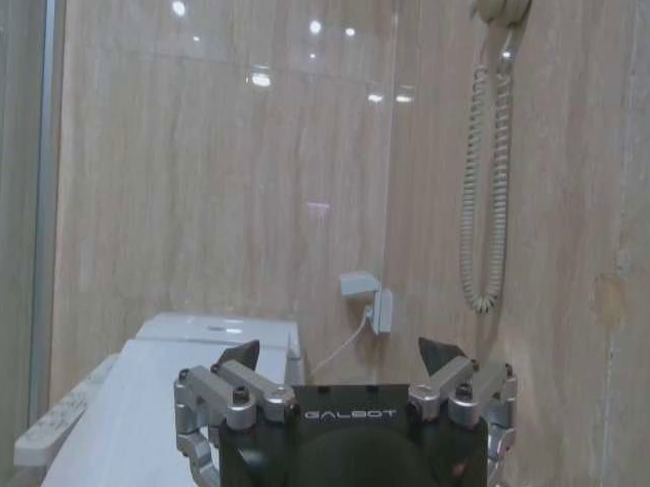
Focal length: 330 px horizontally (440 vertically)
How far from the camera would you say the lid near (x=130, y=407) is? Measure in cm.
58 centimetres.
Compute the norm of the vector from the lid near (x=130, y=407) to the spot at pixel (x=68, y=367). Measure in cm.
57 centimetres.
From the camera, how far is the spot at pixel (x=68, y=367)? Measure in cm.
98 centimetres.
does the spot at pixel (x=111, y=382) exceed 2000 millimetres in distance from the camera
Nope.
